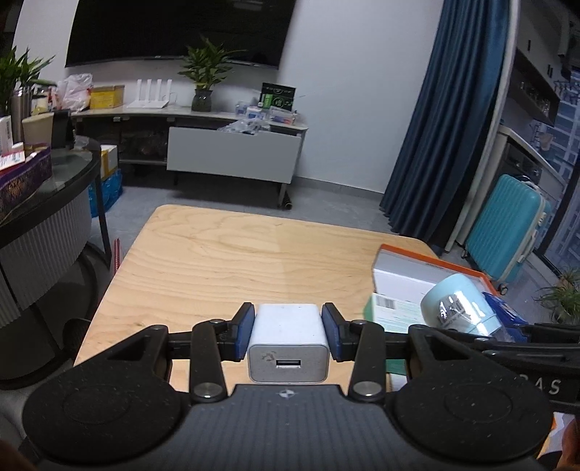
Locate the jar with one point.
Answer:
(459, 306)

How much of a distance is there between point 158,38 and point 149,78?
251 mm

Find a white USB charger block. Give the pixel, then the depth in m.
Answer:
(288,340), 0.108 m

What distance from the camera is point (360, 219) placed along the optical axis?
60.87 inches

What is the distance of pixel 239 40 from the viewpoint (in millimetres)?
1108

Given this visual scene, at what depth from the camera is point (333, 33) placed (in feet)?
3.859

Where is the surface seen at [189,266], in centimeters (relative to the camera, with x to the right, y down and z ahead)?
(-13.1, 2.3, 34.1)

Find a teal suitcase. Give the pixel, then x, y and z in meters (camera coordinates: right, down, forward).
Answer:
[505, 228], at (1.141, -0.110, 1.088)

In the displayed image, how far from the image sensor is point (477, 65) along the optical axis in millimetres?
854

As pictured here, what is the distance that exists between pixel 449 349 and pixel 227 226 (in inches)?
15.95

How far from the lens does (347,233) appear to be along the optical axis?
51.7 centimetres

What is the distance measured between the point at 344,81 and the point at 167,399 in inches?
66.88

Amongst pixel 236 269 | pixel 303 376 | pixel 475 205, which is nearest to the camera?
pixel 303 376

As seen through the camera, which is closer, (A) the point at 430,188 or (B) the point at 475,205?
(A) the point at 430,188

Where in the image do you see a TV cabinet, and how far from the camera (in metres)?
(232,159), 1.132 metres

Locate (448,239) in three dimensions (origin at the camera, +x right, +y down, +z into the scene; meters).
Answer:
(0.864, -0.052, 1.292)

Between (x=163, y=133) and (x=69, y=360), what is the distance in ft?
3.666

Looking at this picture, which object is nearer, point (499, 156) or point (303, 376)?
point (303, 376)

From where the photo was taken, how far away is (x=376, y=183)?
1794 millimetres

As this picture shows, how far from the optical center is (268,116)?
4.050 ft

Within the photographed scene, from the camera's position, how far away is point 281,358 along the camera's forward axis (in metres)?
0.107

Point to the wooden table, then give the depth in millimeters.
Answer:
(253, 260), 383 millimeters
